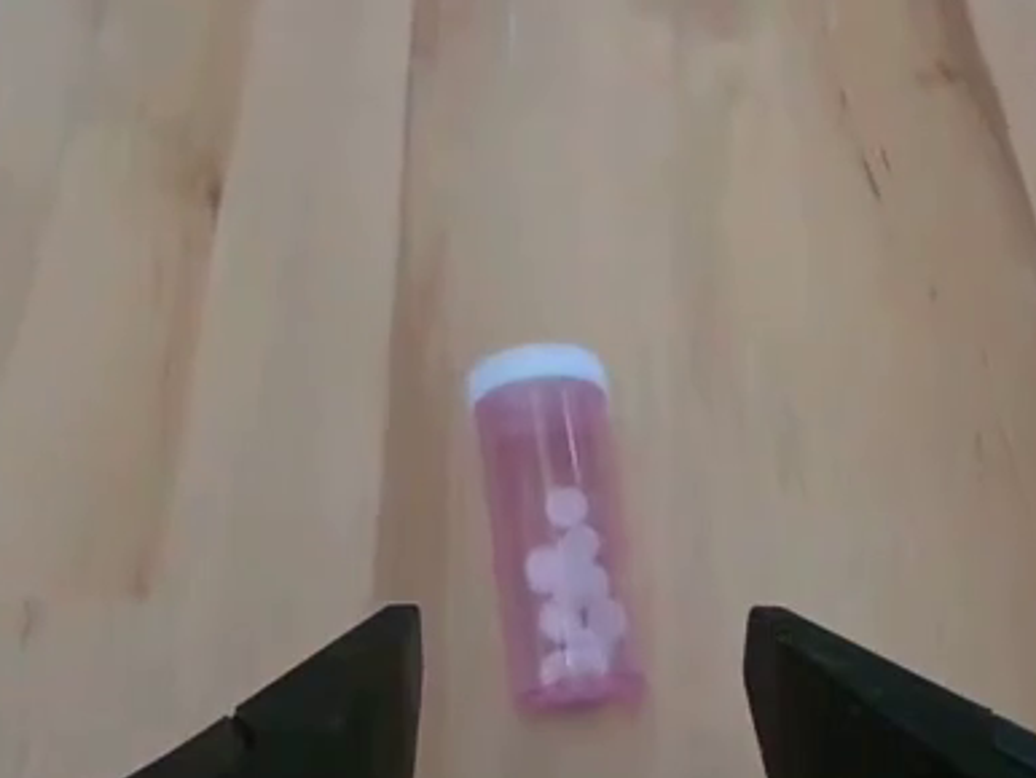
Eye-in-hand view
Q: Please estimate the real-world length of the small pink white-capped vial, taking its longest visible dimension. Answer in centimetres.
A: 6.3 cm
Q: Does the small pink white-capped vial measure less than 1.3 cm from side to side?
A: No
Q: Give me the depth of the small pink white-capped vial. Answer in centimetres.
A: 15.6 cm
